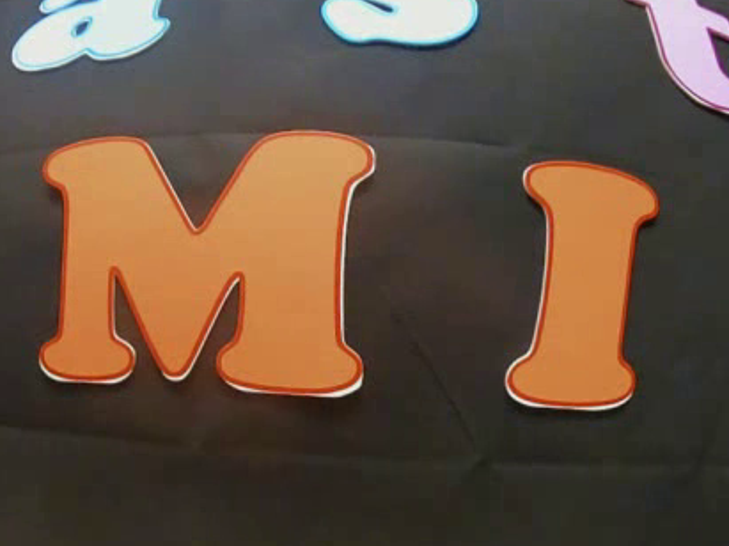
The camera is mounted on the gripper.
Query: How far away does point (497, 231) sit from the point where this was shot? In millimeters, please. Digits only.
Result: 581
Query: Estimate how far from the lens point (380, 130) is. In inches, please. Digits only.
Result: 23.2
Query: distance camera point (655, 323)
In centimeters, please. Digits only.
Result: 58.5
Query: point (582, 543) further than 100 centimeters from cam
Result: no
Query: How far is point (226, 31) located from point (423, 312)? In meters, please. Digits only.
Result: 0.435
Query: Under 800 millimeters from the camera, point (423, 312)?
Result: yes
